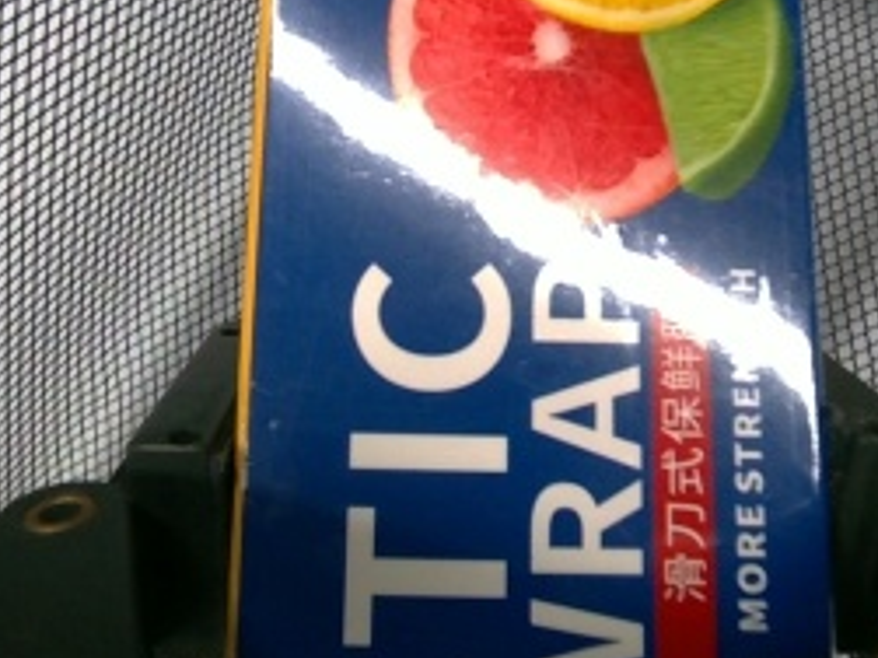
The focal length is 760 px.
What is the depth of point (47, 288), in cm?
22.2
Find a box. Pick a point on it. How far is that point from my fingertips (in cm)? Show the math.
Where the fingertips would meet: pixel (488, 366), depth: about 11.2 cm
Box: pixel (529, 558), depth: about 7.1 cm
Forward = object depth - fingertip depth = 7.1 - 11.2 = -4.1 cm
Right of the fingertips: about 0.1 cm
Down from the fingertips: about 1.5 cm
Distance = sqrt(forward^2 + right^2 + down^2) = sqrt((-4.1)^2 + 0.1^2 + 1.5^2) = 4.4 cm
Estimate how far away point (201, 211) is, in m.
0.217
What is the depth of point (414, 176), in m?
0.077
